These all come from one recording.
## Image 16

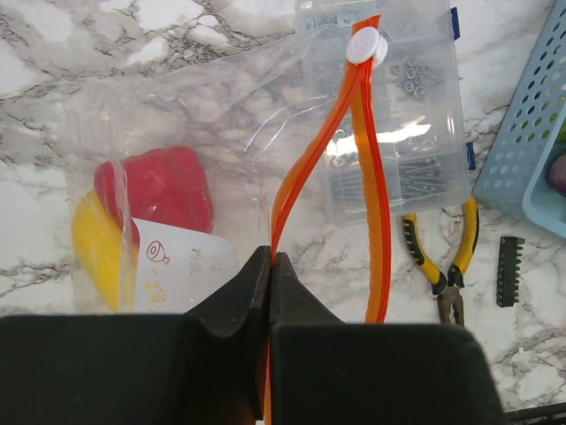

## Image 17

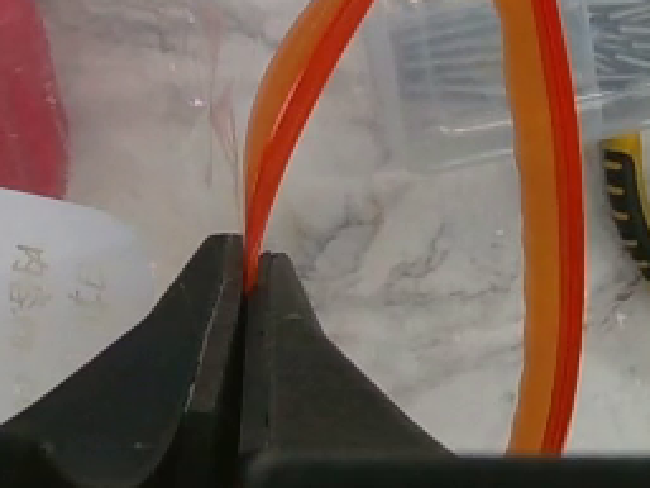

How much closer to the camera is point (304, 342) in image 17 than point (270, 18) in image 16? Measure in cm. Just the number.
22
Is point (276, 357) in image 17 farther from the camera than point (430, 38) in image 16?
no
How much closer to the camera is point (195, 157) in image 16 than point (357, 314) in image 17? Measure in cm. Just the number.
5
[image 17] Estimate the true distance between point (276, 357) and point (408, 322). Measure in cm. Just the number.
27
